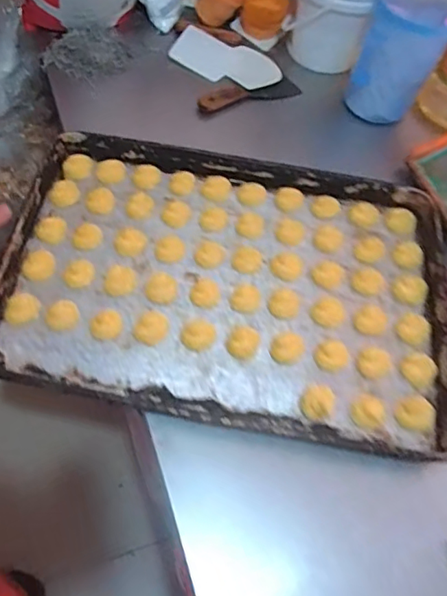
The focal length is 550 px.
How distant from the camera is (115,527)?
1404mm

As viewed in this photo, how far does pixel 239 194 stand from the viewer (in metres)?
0.846

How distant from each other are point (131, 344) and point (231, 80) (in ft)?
1.724

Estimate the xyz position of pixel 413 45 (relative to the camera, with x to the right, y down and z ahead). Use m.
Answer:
(0.278, -0.377, 0.799)

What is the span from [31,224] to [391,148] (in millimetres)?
695

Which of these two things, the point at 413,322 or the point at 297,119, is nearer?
the point at 413,322

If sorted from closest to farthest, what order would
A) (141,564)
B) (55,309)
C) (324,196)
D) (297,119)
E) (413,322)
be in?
(55,309) → (413,322) → (324,196) → (297,119) → (141,564)

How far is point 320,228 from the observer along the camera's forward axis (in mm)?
817

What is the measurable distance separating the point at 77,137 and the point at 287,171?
0.331 meters

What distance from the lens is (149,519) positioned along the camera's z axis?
4.569ft

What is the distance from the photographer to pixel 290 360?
2.384 feet

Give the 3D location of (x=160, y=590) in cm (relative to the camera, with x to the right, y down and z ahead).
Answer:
(-15.2, 64.6, 132.9)

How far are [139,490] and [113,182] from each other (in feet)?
2.858

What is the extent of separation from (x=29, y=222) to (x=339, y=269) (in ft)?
1.464

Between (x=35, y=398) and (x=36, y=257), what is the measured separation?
0.831 meters

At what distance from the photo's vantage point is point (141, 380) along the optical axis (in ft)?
2.295

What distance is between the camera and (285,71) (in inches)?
39.94

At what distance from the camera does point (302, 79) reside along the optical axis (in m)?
1.018

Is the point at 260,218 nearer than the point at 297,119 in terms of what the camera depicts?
Yes

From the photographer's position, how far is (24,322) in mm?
702

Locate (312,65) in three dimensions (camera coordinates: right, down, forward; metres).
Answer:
(0.163, -0.437, 0.992)

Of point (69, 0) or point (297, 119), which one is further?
point (297, 119)

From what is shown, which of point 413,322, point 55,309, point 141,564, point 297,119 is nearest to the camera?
point 55,309
